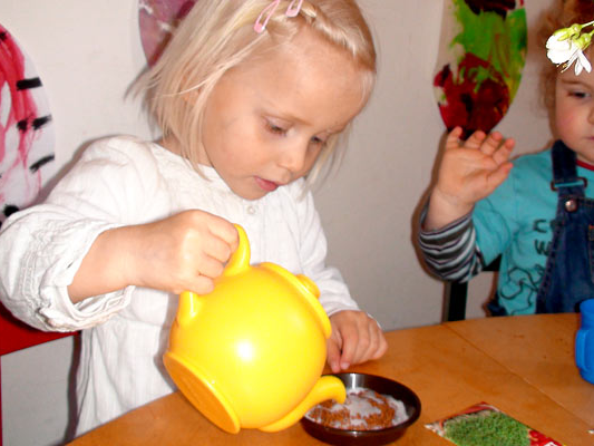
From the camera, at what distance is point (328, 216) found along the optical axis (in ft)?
5.32

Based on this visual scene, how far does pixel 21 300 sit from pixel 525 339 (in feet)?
2.23

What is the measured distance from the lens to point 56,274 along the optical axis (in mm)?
603

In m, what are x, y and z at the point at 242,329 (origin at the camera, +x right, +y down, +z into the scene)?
(-0.05, 0.09, 0.51)

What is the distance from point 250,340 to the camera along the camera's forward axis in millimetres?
508

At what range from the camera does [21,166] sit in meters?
1.15

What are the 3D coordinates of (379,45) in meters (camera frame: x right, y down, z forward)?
(0.22, -0.47, 1.59)

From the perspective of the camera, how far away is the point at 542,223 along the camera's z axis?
1294mm

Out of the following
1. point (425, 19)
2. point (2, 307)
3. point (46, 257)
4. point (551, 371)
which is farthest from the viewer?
point (425, 19)

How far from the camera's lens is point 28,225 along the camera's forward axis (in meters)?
0.65

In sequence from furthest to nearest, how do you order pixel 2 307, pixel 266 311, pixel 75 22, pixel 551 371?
pixel 75 22, pixel 2 307, pixel 551 371, pixel 266 311

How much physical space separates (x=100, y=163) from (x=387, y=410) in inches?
19.9

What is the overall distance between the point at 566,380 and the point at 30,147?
0.99m

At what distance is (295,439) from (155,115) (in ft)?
2.74

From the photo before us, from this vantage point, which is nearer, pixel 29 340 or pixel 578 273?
pixel 29 340

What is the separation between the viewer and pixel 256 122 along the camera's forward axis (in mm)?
838

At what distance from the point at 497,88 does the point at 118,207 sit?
53.7 inches

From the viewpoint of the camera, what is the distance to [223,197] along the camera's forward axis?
996mm

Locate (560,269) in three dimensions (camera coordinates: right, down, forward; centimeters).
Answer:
(55, 10, 126)

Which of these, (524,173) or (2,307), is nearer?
(2,307)

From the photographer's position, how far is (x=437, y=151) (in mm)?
1801

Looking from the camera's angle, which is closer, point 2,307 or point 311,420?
point 311,420

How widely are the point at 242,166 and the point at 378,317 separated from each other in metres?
1.05
